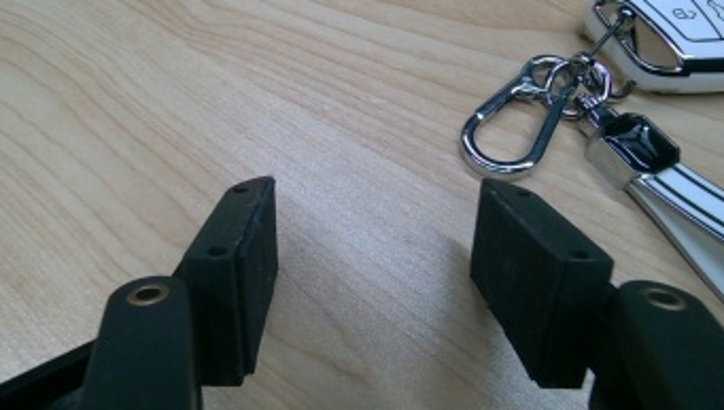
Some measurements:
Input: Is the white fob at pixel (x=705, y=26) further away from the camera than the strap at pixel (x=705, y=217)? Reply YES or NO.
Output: YES
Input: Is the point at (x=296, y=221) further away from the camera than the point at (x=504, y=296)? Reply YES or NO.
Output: YES
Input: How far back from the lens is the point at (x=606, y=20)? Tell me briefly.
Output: The point at (x=606, y=20) sits 5.4 inches from the camera.
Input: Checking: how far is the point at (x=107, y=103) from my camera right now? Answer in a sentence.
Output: The z-distance from the camera to the point at (x=107, y=103) is 5.1 inches.
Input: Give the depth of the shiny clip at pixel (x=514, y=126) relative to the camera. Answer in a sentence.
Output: Relative to the camera, the shiny clip at pixel (x=514, y=126) sits at a depth of 5.2 inches.
